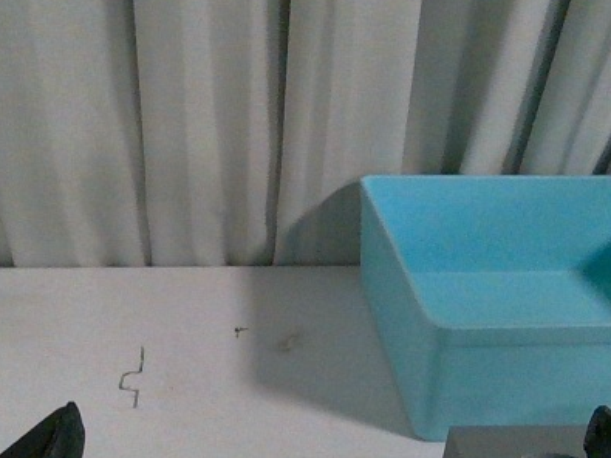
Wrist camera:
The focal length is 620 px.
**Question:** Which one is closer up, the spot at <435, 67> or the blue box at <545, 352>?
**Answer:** The blue box at <545, 352> is the nearer one.

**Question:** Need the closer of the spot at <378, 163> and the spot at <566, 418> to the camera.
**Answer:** The spot at <566, 418> sits closer.

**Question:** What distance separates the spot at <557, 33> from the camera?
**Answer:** 0.547 m from the camera.

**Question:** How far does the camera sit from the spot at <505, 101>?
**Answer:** 0.556 m or so.

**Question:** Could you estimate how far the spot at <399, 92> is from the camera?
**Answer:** Close to 0.538 m.

